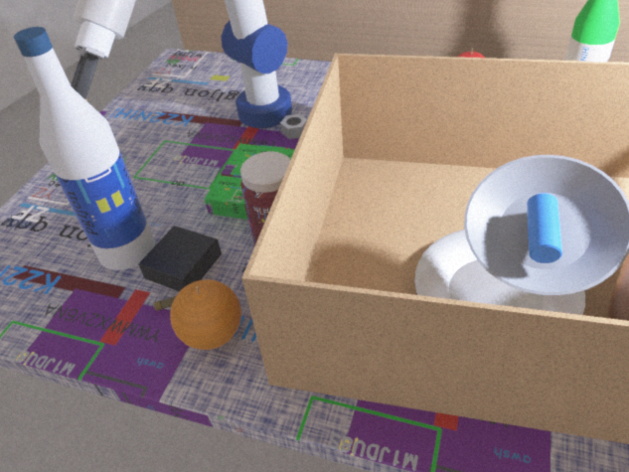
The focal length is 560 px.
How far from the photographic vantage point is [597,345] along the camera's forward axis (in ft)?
1.40

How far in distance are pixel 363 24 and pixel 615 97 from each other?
0.55m

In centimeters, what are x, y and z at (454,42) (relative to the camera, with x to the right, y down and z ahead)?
(26.8, -37.1, 106.5)

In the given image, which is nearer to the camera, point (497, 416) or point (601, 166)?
point (497, 416)

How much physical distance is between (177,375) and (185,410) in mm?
42

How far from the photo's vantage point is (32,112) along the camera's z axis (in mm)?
2534

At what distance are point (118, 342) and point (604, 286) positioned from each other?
561mm

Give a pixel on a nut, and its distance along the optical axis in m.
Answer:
(293, 125), 0.894 m

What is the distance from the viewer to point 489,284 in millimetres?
648

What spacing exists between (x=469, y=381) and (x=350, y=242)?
0.884 ft

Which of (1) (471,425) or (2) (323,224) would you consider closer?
(1) (471,425)

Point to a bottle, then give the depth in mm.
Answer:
(85,160), 604 mm

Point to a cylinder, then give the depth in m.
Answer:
(544, 229), 0.525 m

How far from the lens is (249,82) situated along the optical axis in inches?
35.20

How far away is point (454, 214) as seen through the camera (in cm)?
74.3

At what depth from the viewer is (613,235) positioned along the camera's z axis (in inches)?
20.97

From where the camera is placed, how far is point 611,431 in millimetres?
504

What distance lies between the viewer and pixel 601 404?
0.48 meters

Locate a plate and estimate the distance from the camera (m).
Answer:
[580, 219], 0.559 m

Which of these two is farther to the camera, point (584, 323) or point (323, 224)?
point (323, 224)

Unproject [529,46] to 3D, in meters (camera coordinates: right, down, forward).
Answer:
(0.396, -0.350, 1.027)
